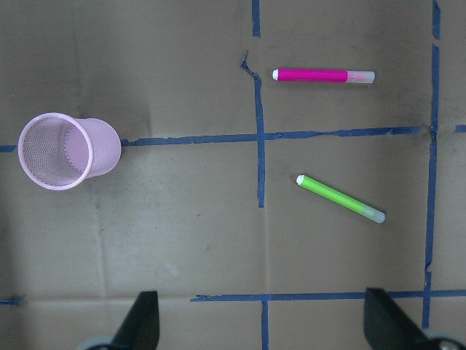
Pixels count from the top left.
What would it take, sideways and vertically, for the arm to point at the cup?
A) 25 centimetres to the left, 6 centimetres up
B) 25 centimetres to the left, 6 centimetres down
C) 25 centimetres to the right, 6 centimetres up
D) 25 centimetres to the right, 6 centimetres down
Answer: A
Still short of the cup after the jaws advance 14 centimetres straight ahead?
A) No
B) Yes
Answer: B
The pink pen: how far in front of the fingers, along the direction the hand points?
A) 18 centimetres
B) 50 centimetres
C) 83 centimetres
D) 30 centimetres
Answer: D
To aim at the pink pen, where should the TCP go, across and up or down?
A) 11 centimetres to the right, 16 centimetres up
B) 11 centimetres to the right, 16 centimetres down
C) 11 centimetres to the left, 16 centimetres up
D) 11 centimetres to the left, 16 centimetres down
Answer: A
